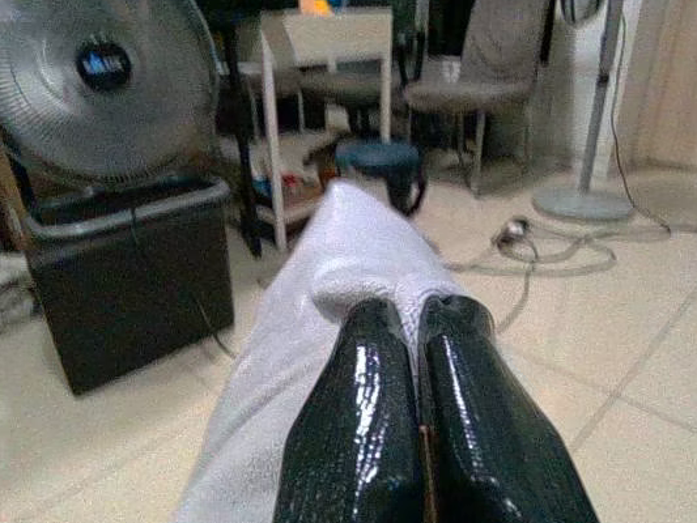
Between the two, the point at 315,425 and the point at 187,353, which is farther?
the point at 187,353

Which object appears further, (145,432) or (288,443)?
(145,432)

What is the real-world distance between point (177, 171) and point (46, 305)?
0.371m

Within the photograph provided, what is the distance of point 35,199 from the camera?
1117 millimetres

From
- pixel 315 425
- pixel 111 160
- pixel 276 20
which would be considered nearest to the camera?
pixel 315 425

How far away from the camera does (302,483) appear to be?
0.199 feet

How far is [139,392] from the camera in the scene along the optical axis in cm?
103.3

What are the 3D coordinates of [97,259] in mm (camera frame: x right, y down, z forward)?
(-450, -3, 971)

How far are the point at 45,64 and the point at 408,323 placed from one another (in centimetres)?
103.9

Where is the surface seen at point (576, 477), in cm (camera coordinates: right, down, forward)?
(2.7, 2.5, 6.2)

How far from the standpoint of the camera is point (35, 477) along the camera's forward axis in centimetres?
87.2

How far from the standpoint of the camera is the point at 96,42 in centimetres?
95.0

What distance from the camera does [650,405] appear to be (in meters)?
0.986

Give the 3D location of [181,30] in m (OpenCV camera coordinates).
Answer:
(-0.320, -0.441, 1.037)

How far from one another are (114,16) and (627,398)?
3.856ft

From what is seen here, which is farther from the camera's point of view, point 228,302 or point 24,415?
point 228,302

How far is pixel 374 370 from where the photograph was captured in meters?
0.070

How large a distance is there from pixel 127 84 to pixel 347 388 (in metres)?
1.058

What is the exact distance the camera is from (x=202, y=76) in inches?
42.37

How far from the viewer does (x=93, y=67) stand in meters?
0.943

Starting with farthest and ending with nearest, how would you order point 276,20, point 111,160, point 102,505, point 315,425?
point 276,20, point 111,160, point 102,505, point 315,425

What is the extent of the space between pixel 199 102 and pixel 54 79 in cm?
25.7

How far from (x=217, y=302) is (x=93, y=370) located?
0.278 metres
